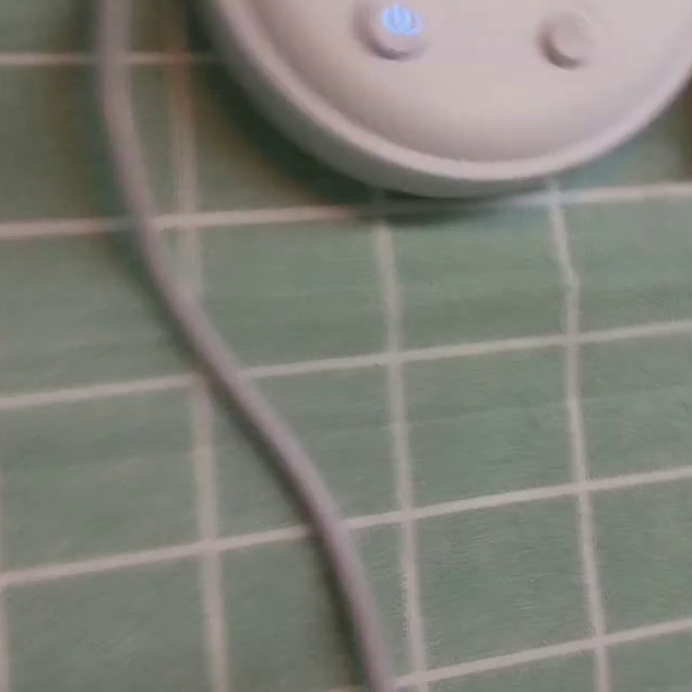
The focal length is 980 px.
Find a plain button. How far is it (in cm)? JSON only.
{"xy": [565, 30], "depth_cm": 24.0}
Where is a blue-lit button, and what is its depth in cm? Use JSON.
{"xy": [391, 22], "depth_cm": 22.9}
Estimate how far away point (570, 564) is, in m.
0.266
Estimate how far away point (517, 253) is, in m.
0.266
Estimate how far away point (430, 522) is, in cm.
25.7
